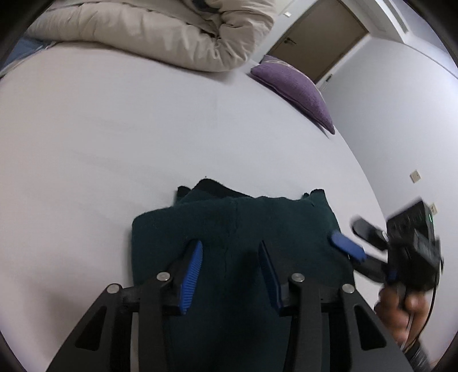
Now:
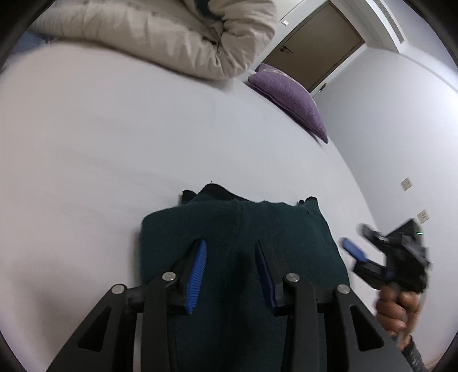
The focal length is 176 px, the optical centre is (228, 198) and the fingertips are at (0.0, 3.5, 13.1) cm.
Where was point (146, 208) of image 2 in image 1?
[141, 204]
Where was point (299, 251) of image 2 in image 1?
[299, 246]
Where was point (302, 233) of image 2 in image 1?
[303, 227]
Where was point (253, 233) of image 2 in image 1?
[251, 229]
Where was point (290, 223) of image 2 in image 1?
[292, 218]
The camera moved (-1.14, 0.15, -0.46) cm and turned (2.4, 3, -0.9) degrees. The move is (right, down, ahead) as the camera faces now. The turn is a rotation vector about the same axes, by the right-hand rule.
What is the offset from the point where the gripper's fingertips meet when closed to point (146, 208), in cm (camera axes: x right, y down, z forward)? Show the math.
In image 1: (141, 204)
Lens distortion: too large to triangulate
Depth: about 13.1 cm
Right of the camera: about -6.6 cm
Down from the camera: about 0.7 cm
From the fingertips = (right, down, depth) - fingertips = (-6.6, 0.7, 13.1) - (0.0, 3.5, 13.1) = (-6.6, -2.8, 0.0) cm
Between the fingers? no
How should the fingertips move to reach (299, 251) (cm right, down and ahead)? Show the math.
In image 1: (299, 246)
Lens distortion: small
With the camera's turn undone = (299, 246) rotated by (-2.4, -3, 0.9) degrees = (288, 254)
Disparity in x = 288 - 299 = -11 px
Pixels from centre = 288 - 228 = 60 px
Depth = (focal length * move right - pixels from centre * move ahead) / disparity = (176 * (-1.14) - 60 * (-0.46)) / (-11) = (-200.64 - (-27.6)) / (-11) = -173.04 / (-11) = 15.7 cm
Right of the camera: about 6.9 cm
Down from the camera: about 5.1 cm
From the fingertips = (right, down, depth) - fingertips = (6.9, 5.1, 15.7) - (0.0, 3.5, 13.1) = (6.9, 1.6, 2.6) cm
Between the fingers? no
